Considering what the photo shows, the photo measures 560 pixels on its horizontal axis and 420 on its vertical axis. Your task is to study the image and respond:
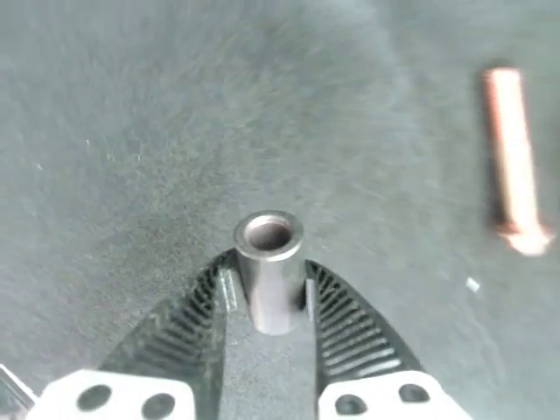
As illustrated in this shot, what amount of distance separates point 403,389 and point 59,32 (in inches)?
6.78

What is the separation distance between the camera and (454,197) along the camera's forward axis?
0.19 meters

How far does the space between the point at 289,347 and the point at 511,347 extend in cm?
12.6

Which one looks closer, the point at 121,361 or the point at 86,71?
the point at 121,361

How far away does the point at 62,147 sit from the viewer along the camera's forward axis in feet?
0.58

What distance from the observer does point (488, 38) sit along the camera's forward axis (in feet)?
0.53

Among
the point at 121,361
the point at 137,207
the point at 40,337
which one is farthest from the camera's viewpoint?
the point at 40,337

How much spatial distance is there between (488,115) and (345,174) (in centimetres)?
6.6

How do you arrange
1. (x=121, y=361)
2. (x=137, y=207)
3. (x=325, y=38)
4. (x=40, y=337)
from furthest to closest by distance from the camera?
(x=40, y=337)
(x=137, y=207)
(x=325, y=38)
(x=121, y=361)

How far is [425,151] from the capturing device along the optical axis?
0.18 meters

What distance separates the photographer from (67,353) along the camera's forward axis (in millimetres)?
224

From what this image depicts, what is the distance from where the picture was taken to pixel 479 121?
17.5cm

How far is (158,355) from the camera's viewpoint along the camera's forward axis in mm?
86

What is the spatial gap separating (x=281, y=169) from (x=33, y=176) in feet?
0.37

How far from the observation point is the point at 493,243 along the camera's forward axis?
19.9cm

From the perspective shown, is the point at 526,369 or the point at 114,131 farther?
the point at 526,369

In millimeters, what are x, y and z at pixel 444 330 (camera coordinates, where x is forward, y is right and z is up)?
(221, 92, -70)

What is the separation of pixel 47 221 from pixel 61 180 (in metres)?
0.02

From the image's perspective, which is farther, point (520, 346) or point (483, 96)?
point (520, 346)

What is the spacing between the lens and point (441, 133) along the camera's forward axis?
6.98 inches

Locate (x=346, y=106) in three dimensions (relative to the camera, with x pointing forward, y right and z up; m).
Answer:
(0.172, 0.030, 0.042)

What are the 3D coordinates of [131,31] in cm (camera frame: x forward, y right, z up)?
(15.8, -5.8, 6.9)

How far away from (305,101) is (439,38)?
5.9 cm
